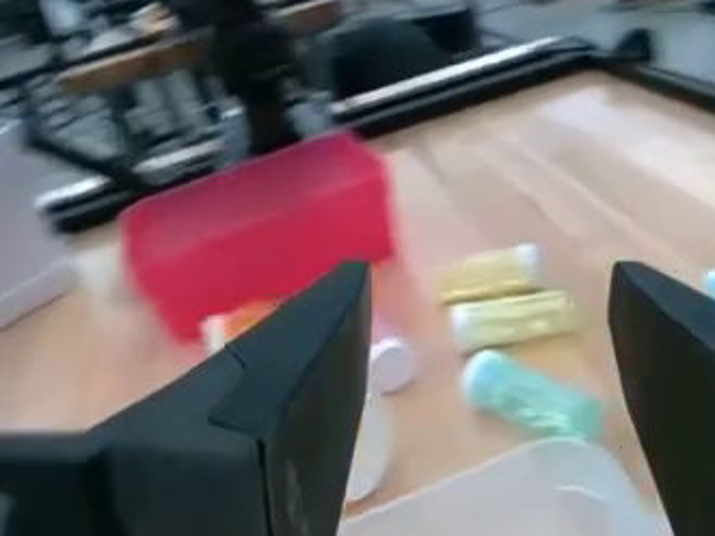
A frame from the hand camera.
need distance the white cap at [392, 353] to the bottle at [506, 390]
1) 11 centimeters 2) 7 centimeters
2
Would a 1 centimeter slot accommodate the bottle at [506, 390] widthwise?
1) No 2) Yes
1
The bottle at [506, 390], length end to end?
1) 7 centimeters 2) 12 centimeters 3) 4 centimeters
1
